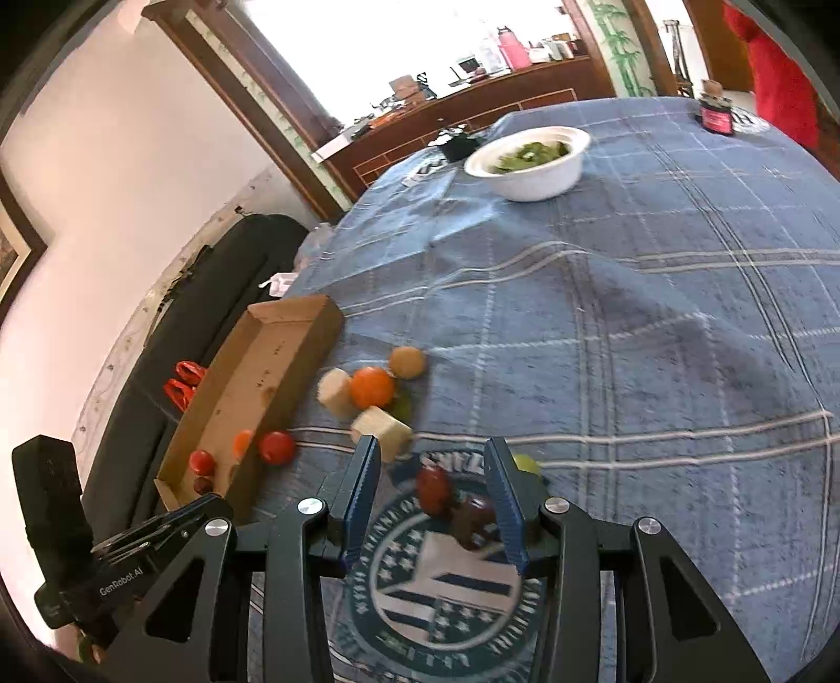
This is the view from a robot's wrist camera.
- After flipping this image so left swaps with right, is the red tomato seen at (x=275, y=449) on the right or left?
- right
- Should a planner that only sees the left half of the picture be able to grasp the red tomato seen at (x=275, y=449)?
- yes
